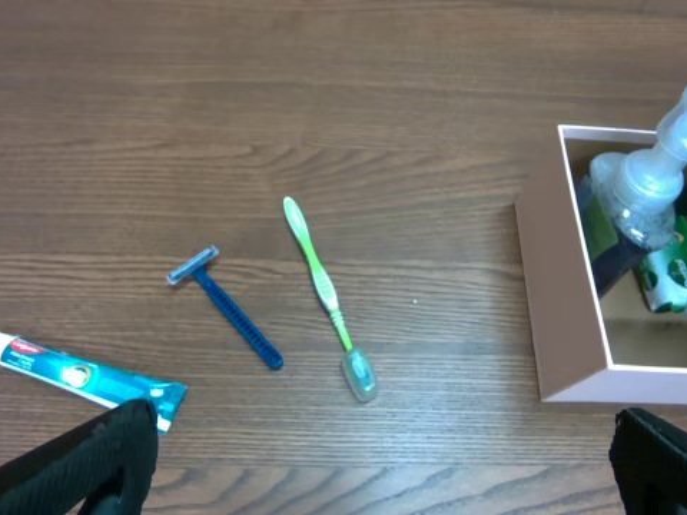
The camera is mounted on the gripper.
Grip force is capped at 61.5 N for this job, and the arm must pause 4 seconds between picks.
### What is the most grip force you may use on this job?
You may use at most 61.5 N of grip force.

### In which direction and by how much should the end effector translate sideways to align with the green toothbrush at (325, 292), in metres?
0.050 m left

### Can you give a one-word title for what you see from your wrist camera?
Toiletries

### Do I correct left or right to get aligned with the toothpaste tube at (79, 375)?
left

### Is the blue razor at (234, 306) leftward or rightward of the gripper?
left

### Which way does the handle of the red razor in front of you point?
The razor is blue; its handle points down and right.

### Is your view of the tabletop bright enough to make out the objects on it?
Yes, the tabletop is lit well enough to see the objects clearly.

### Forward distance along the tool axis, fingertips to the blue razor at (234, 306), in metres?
0.235 m

